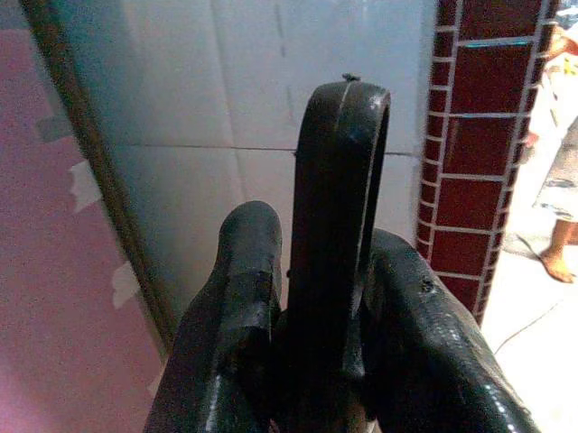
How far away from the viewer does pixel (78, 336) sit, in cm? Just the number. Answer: 31.9
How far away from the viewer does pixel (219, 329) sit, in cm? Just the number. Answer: 5.9
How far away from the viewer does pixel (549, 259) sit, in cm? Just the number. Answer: 126.2
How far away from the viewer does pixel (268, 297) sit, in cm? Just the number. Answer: 6.5
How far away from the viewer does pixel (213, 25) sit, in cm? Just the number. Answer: 32.4
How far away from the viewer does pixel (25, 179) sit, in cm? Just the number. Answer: 27.2
